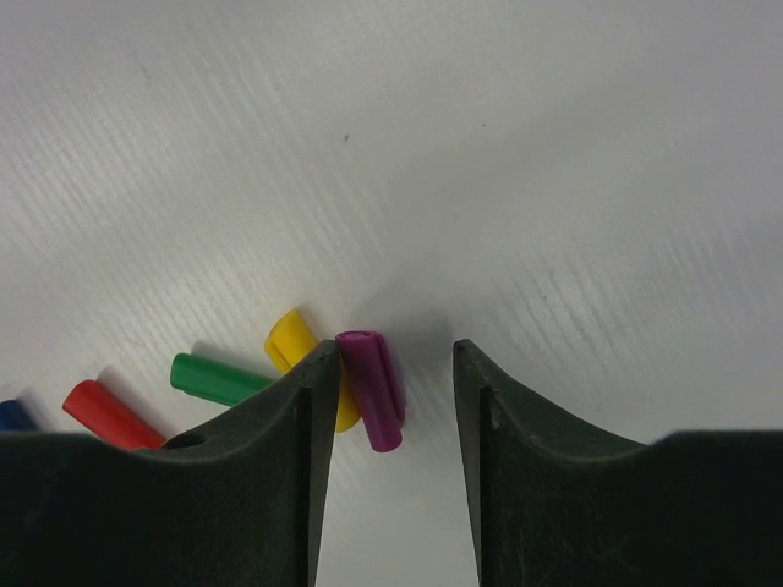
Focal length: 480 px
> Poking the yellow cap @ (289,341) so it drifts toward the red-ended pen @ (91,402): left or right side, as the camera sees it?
right
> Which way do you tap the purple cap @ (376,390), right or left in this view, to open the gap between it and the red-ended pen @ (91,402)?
right
